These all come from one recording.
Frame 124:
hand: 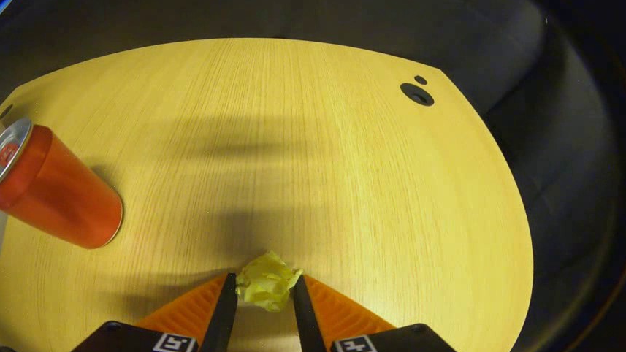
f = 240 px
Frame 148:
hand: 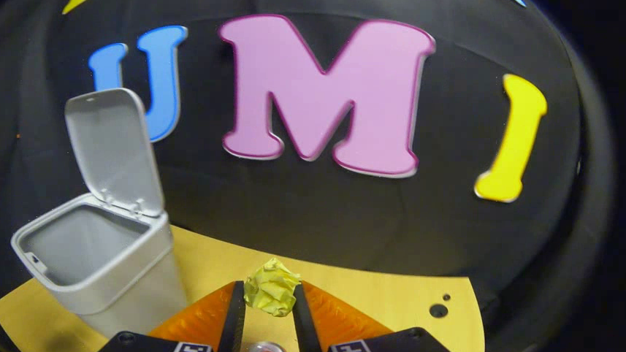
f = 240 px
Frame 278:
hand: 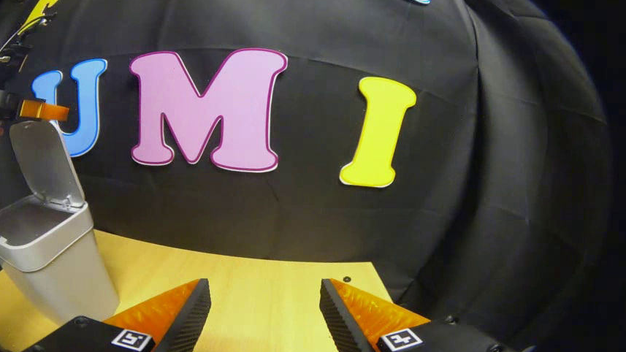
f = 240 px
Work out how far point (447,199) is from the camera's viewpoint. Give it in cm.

68.0

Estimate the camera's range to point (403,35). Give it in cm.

47.3

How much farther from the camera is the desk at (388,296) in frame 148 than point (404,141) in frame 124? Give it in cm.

25.2

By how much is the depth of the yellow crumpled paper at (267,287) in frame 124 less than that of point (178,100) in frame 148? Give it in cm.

27.5

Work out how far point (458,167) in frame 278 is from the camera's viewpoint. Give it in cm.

64.6

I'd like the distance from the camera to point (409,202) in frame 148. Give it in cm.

45.9

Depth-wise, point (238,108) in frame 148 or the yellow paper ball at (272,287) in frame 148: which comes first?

yellow paper ball at (272,287) in frame 148

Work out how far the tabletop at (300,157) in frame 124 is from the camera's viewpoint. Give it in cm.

20.4

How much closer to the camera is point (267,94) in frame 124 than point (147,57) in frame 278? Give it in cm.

11.6

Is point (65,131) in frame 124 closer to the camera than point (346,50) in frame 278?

Yep.

